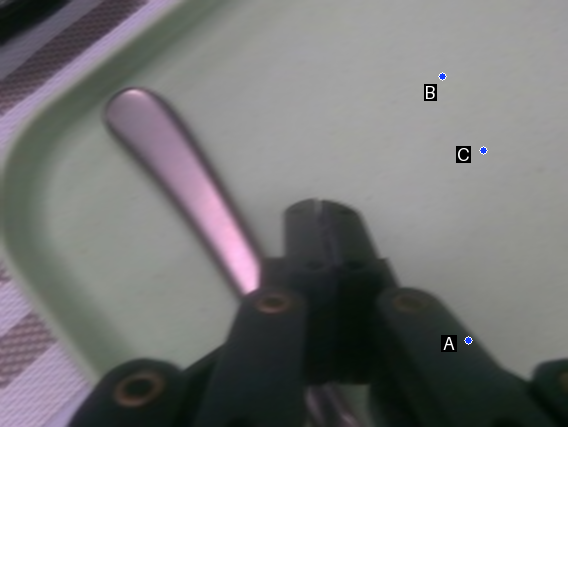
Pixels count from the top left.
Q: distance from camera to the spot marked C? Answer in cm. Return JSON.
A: {"estimate_cm": 12.2}
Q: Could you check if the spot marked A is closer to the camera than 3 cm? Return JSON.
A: {"estimate": false}
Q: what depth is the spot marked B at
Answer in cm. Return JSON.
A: {"estimate_cm": 12.8}
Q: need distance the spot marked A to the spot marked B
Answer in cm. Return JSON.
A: {"estimate_cm": 9.2}
